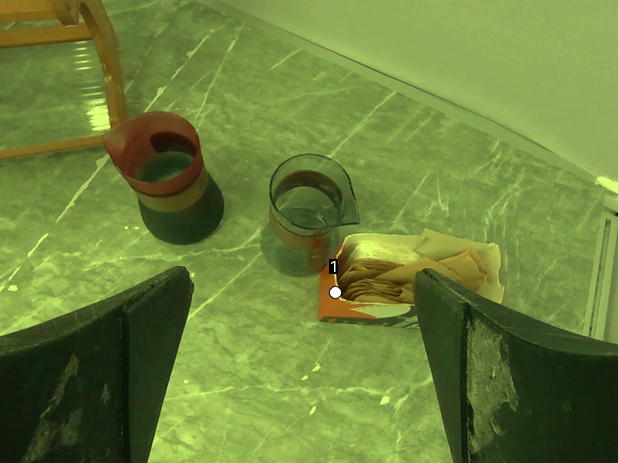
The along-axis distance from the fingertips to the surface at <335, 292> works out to 7cm.
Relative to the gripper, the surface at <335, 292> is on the right.
